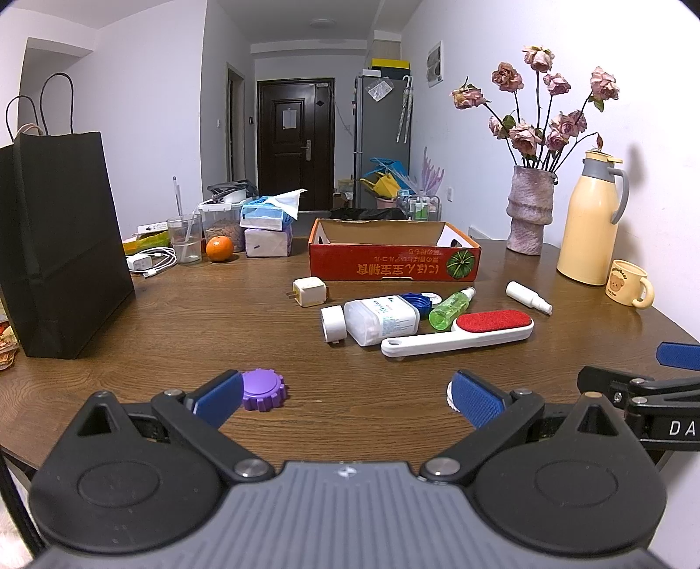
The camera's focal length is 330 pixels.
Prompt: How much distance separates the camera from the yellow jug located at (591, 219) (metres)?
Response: 0.579 m

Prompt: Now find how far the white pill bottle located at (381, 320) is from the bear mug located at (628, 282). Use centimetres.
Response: 57.1 cm

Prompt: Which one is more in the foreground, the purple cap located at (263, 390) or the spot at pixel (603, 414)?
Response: The spot at pixel (603, 414)

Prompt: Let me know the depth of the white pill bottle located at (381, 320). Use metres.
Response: 0.400 m

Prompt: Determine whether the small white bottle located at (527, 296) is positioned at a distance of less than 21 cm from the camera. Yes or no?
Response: No

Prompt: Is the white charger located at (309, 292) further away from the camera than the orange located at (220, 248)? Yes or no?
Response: No

